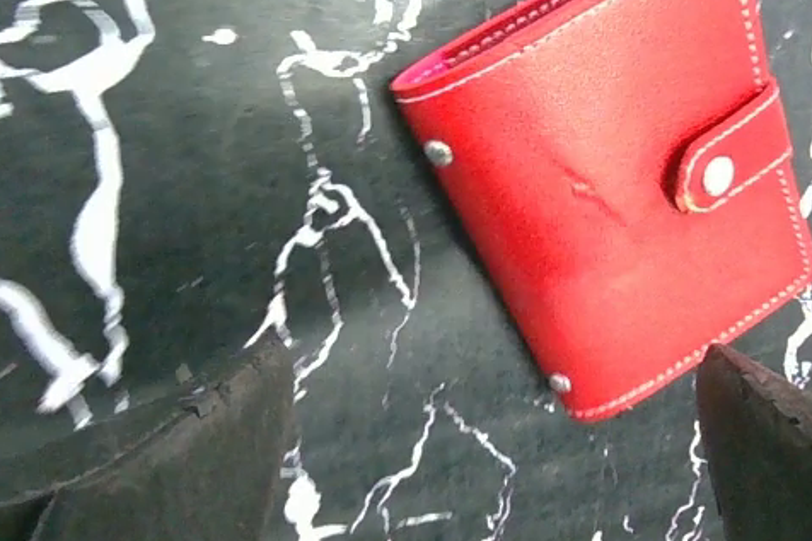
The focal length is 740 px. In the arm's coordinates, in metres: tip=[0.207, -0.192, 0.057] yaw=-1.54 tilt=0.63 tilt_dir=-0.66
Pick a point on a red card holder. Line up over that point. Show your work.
Red card holder: at (594, 111)
Where the gripper would land: (425, 282)
Offset right in the picture: about 0.031 m
Offset up in the picture: about 0.043 m
Picture right, in the arm's axes = (cos(yaw), sin(yaw)) = (cos(-1.54), sin(-1.54)) = (0.031, -1.000)
Picture up, in the arm's axes = (-sin(yaw), cos(yaw)) = (1.000, 0.031)
Move = offset right * picture right + offset up * picture up = 0.031 * (0.031, -1.000) + 0.043 * (1.000, 0.031) = (0.044, -0.030) m
Target = tip + move = (0.207, -0.192) + (0.044, -0.030) = (0.251, -0.222) m
Length of the move = sqrt(0.044^2 + (-0.030)^2) = 0.053 m
Lined up to begin with (within 0.02 m)? 0.053 >= 0.02, so no
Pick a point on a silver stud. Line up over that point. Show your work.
Silver stud: at (439, 151)
Where the gripper would land: (425, 282)
Offset right in the picture: about 0.000 m
Offset up in the picture: about 0.036 m
Picture right, in the arm's axes = (cos(yaw), sin(yaw)) = (cos(-1.54), sin(-1.54)) = (0.031, -1.000)
Picture up, in the arm's axes = (-sin(yaw), cos(yaw)) = (1.000, 0.031)
Move = offset right * picture right + offset up * picture up = 0.000 * (0.031, -1.000) + 0.036 * (1.000, 0.031) = (0.036, 0.001) m
Target = tip + move = (0.207, -0.192) + (0.036, 0.001) = (0.243, -0.191) m
Length of the move = sqrt(0.036^2 + 0.001^2) = 0.036 m
Lined up to begin with (within 0.02 m)? 0.036 >= 0.02, so no
